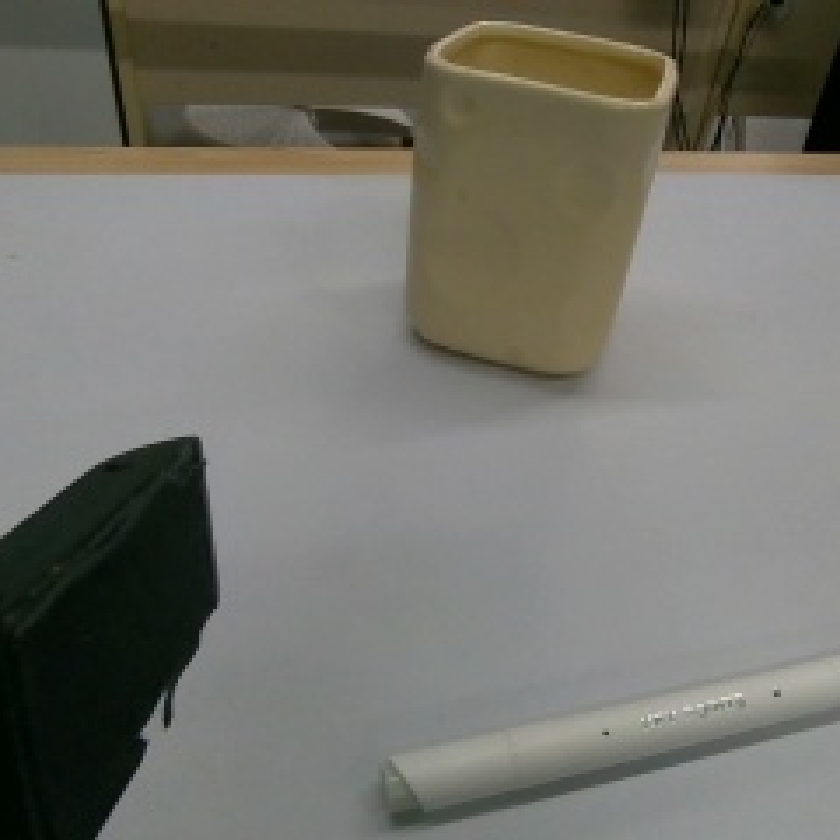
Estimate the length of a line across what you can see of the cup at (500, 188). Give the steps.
Actual size ≈ 7.9 cm
Endpoints: (415, 167), (639, 223)
Apparent size = sqrt((639 - 415)^2 + (223 - 167)^2) = 231 px
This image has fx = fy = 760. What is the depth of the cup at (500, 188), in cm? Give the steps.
Depth = focal length * actual size / apparent size = 760 * 7.9 / 231 = 26.0 cm
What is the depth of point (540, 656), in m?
0.207
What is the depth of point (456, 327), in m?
0.294
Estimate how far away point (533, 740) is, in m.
0.174
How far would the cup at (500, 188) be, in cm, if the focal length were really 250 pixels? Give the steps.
Depth = focal length * actual size / apparent size = 250 * 7.9 / 231 = 8.5 cm
